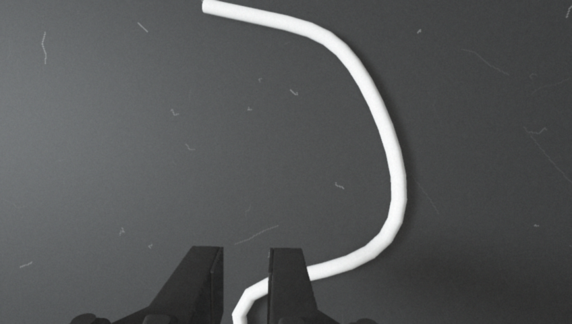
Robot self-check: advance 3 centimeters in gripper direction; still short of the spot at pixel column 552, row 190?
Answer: yes
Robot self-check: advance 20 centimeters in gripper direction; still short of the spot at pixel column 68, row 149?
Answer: no
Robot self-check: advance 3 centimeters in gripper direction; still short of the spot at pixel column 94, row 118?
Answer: yes
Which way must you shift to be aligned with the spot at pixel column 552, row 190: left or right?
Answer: My answer: right.
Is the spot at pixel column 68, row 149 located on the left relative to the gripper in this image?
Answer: yes
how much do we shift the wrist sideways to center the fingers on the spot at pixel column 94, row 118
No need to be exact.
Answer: My estimate is 8 centimeters left.
